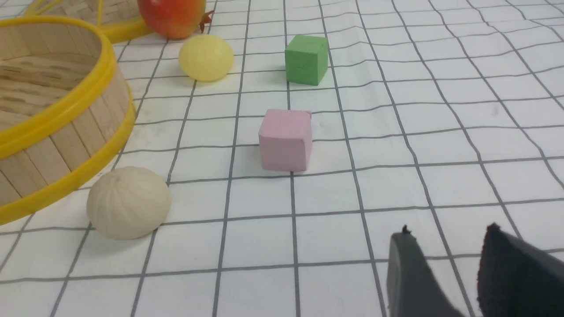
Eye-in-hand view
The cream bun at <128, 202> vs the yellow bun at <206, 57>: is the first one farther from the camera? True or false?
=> false
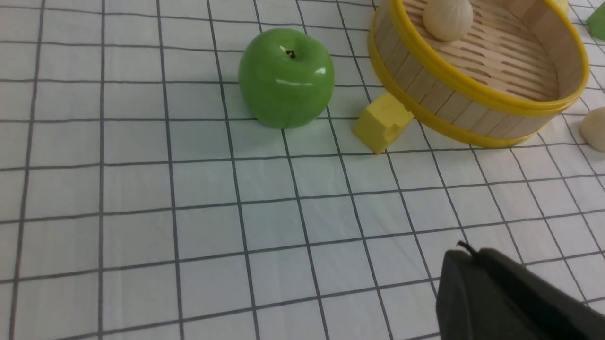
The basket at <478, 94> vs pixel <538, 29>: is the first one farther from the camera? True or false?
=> false
